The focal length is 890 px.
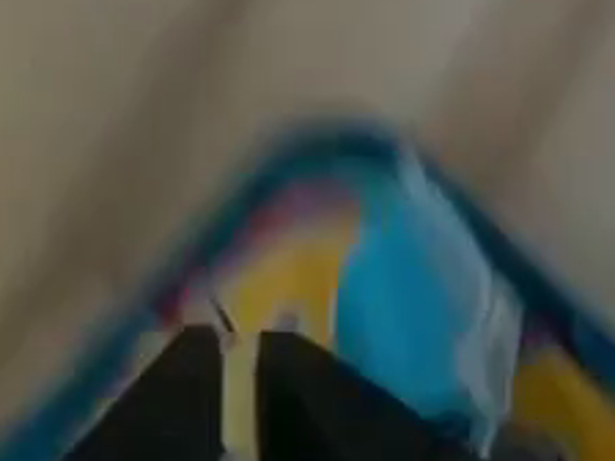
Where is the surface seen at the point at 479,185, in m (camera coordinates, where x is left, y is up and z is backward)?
(-0.038, 0.011, -0.212)

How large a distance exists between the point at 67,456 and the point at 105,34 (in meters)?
0.152

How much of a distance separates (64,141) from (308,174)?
0.195 feet

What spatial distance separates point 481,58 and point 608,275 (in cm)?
5.9

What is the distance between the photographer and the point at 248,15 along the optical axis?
0.203 meters

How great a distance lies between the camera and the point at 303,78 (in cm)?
20.7

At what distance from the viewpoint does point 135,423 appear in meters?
0.076

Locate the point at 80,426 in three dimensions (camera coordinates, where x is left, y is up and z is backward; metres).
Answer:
(0.060, -0.052, -0.228)

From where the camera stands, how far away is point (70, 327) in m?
0.223

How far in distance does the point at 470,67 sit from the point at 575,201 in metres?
0.039

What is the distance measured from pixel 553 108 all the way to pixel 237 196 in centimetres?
7.4

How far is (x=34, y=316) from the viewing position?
222 mm

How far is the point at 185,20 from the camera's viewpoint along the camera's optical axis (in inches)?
8.00

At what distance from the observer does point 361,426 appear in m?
0.079

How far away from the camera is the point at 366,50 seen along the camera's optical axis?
205mm

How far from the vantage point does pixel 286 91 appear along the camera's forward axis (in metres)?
0.207

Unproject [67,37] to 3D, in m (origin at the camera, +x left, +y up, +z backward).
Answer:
(0.057, 0.046, -0.204)
